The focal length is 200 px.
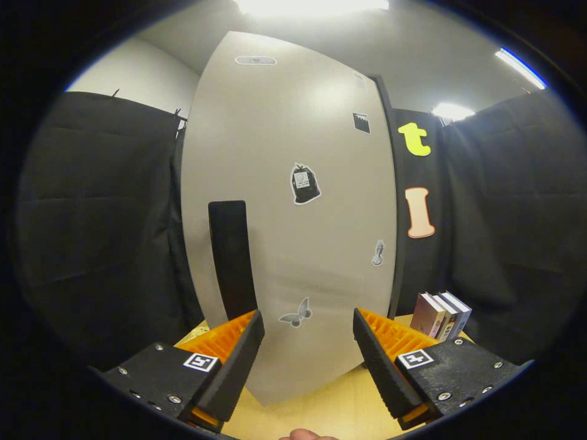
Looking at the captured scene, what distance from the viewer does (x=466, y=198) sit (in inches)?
30.51

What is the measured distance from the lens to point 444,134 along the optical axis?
0.88 meters

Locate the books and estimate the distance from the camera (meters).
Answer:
[441, 315], 0.383 meters

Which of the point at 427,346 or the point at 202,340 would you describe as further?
the point at 202,340

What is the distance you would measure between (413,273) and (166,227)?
53.25 inches

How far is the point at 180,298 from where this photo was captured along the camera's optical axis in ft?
2.97

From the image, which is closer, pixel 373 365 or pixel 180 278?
pixel 373 365

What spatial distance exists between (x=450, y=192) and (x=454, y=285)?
1.972 feet

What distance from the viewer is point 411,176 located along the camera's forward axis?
917 mm

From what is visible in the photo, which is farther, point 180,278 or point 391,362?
point 180,278

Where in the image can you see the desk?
[317, 415]

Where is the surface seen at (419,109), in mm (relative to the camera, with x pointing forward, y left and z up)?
(1010, -870, 938)

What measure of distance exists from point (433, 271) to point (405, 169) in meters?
0.65

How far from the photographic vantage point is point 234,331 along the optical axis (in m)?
0.11

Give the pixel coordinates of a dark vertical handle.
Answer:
[232, 256]

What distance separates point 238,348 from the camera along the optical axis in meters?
0.09

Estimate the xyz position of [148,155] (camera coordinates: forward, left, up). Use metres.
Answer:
(0.866, 0.842, 0.430)

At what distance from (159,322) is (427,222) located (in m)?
1.53

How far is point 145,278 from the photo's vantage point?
75.6 cm

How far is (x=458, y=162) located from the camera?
0.81 meters

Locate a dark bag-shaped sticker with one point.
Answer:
(305, 184)

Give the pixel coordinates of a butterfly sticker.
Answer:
(298, 317)

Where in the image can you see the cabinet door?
[293,208]
